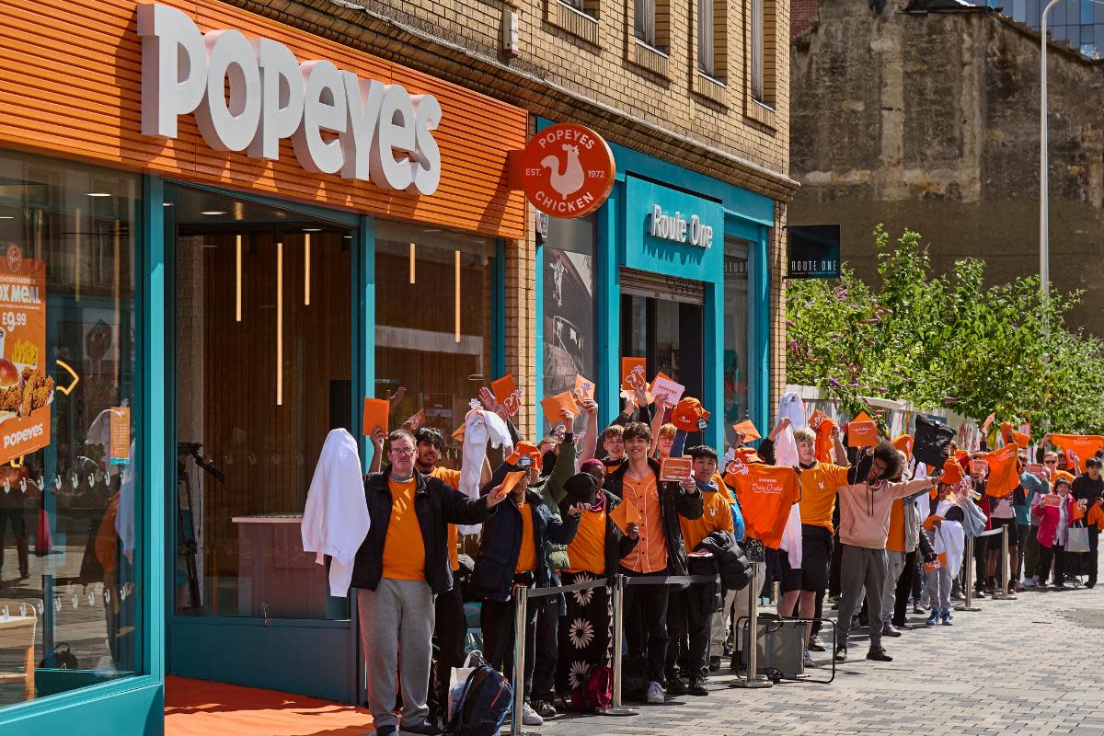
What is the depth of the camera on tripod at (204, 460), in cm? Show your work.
Endpoints: (178, 466), (225, 475)
True span: about 34.2 cm
Span in pixels = sqrt((225 - 178)^2 + (475 - 466)^2) = 48 px
Focal length: about 1720 px
Depth = focal length * true span / span in pixels = 1720 * 34.2 / 48 = 1225.5 cm
